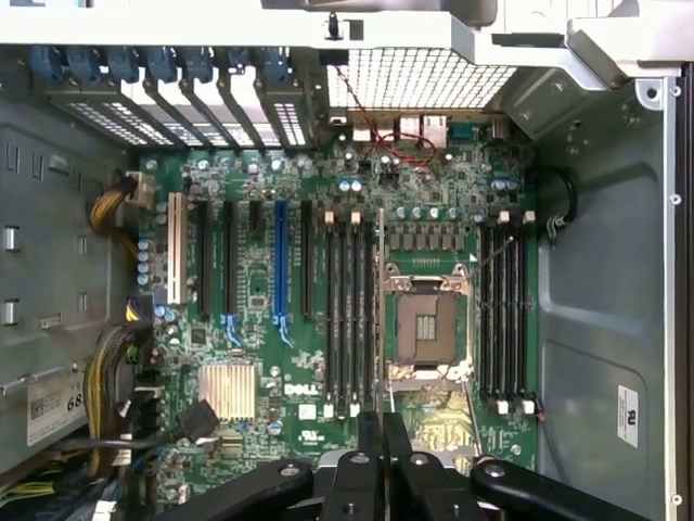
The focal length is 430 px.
Next: point (198, 483) or point (112, 191), which is closer to the camera? Format: JSON Answer: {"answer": "point (112, 191)"}
Camera-to-point (420, 61) range, in inches? Format: JSON Answer: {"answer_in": 9.4}
Is it the case that point (233, 454) is closer to the camera than point (59, 351)? Format: JSON Answer: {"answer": false}
Distance of point (493, 73) from the lens, in inches? Format: JSON Answer: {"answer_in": 9.9}
depth from camera for point (651, 452)
Report lengths in inches. Format: JSON Answer: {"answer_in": 8.4}
What's the 3D distance point (420, 61) to point (493, 73), in inches? Format: JSON Answer: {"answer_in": 1.9}
how far point (233, 454) from point (59, 351)
Report lengths in inches. Format: JSON Answer: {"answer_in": 6.1}
